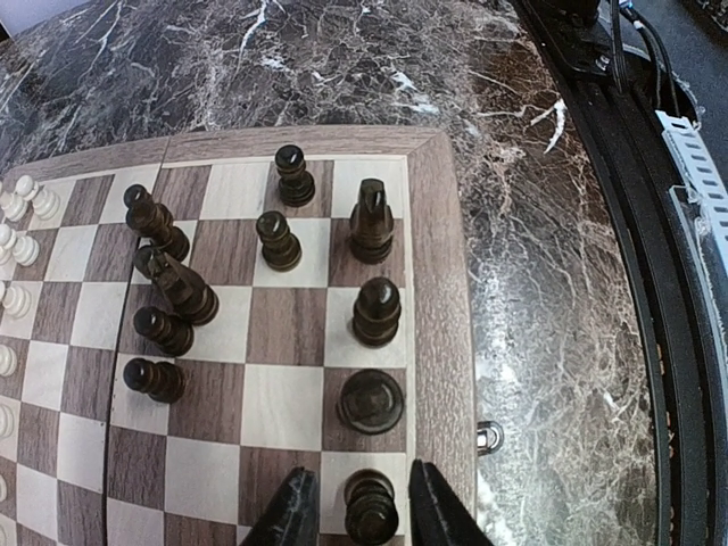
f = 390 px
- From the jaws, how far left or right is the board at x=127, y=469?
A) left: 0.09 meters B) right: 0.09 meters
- A
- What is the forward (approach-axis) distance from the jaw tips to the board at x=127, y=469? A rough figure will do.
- 0.02 meters
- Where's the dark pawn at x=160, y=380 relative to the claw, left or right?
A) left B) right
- A
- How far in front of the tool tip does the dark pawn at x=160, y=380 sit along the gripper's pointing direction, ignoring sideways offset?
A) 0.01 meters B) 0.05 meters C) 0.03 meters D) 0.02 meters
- C
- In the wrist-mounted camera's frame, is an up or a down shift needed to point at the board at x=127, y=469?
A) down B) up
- A
